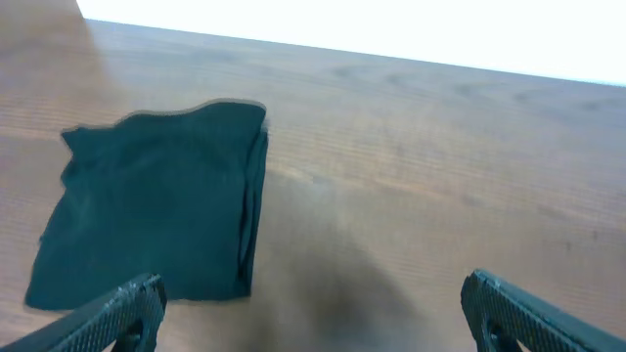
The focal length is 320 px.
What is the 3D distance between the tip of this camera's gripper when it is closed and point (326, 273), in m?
0.175

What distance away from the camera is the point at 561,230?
31.3 cm

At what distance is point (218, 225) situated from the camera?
0.804 feet

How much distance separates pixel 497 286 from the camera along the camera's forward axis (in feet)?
0.264

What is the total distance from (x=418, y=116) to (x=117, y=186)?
0.363 m

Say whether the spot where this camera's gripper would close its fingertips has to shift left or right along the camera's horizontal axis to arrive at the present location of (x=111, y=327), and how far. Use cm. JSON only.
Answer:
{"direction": "left", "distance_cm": 4.5}

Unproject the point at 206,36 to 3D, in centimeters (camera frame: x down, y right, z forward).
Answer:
(-25.7, -19.9, 58.0)

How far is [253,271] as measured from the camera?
0.858ft

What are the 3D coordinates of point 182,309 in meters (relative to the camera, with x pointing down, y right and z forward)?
(0.099, -0.099, 0.236)

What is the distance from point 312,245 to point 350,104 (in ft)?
0.789

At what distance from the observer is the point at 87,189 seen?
254mm

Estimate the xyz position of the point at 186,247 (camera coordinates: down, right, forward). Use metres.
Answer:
(0.053, -0.096, 0.235)

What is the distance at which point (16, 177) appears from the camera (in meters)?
0.315

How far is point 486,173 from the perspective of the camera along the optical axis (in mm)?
364

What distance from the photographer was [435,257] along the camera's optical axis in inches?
11.09

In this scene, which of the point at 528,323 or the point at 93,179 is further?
the point at 93,179

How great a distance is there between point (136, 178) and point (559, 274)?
14.74 inches

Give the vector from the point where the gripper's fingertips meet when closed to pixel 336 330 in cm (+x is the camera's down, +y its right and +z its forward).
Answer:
(7.9, 1.7, 13.8)

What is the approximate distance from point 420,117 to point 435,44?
0.204m

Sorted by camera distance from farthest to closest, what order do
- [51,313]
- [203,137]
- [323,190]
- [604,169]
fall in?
[604,169]
[323,190]
[203,137]
[51,313]

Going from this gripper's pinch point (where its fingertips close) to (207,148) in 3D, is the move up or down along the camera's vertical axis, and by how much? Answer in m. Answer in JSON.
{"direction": "up", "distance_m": 0.061}

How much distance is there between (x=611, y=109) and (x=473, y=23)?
25.0cm

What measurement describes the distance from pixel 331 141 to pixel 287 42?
29.4 centimetres

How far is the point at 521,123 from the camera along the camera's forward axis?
17.48 inches

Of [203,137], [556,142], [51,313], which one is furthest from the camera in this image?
[556,142]

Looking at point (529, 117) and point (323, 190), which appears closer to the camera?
point (323, 190)

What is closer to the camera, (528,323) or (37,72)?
(528,323)
